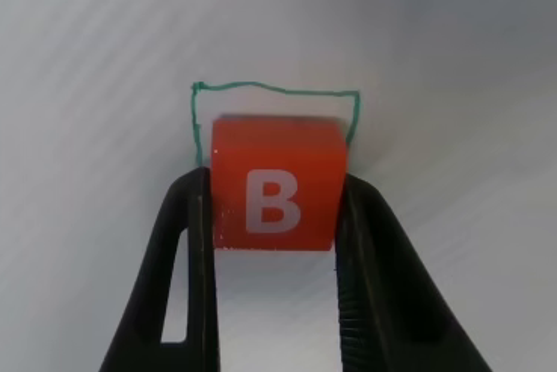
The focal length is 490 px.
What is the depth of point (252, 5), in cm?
10.6
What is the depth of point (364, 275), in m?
0.09
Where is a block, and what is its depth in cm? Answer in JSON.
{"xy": [278, 155], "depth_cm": 10.9}
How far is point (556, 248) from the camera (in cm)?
14.2
